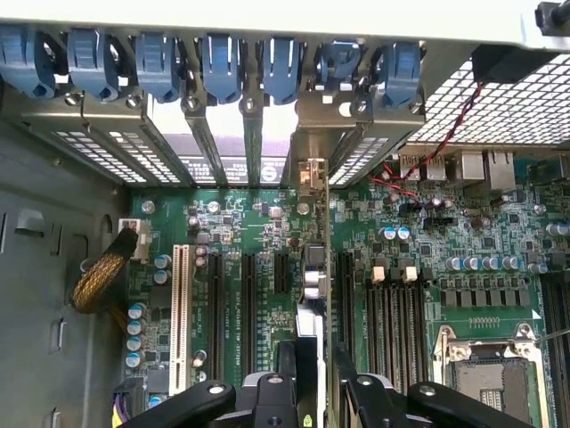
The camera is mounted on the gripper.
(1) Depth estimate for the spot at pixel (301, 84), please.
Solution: 12.5 cm
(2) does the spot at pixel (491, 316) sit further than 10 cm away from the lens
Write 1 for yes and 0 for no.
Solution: 1
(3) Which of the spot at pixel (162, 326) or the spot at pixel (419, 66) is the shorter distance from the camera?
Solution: the spot at pixel (419, 66)
